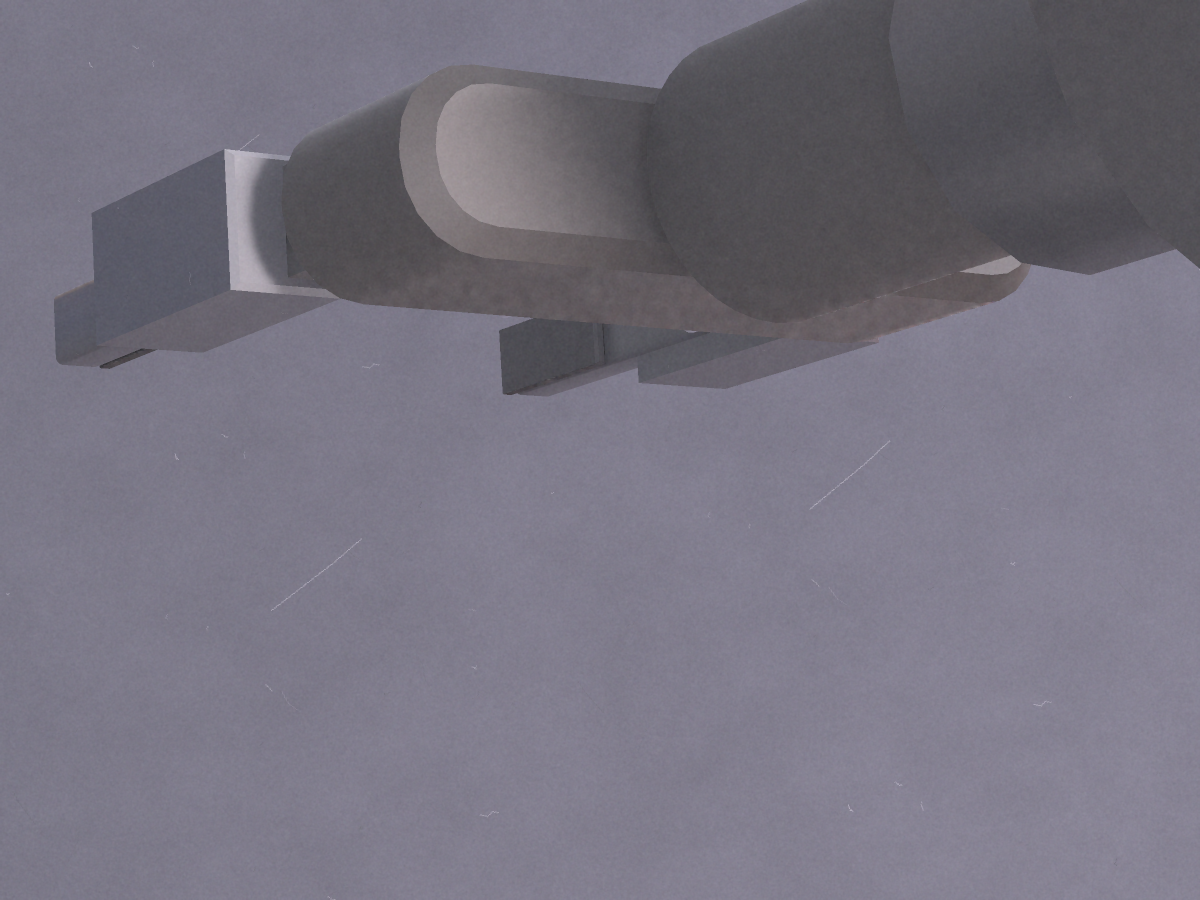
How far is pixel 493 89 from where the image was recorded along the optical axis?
0.478m

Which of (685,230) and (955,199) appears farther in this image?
(685,230)

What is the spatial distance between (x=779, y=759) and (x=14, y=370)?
0.413 meters

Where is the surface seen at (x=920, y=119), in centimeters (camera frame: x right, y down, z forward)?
(3.9, -4.0, 43.4)

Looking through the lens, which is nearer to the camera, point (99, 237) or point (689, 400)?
point (99, 237)

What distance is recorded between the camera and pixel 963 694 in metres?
1.590

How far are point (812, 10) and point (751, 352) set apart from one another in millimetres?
112

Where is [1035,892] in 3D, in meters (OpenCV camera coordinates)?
(0.187, 0.190, 1.531)

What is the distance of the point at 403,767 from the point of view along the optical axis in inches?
61.42

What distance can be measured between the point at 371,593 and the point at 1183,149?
123.2cm

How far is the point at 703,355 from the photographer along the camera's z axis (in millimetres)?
577

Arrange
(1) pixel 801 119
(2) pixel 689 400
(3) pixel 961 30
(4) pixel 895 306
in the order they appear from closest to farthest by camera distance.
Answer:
(3) pixel 961 30 < (1) pixel 801 119 < (4) pixel 895 306 < (2) pixel 689 400

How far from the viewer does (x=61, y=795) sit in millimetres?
1547

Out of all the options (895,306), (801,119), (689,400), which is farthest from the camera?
(689,400)

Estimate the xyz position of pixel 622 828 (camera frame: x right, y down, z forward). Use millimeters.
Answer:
(10, 164, 1544)

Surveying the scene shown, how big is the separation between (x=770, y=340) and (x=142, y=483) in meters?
1.111

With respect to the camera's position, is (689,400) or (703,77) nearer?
(703,77)

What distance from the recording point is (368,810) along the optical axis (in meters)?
1.547

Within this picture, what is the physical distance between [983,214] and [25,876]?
3.754ft

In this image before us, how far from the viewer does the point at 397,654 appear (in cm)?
159.5

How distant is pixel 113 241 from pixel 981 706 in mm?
1092

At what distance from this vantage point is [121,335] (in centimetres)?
52.8

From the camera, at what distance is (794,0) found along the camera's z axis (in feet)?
6.041
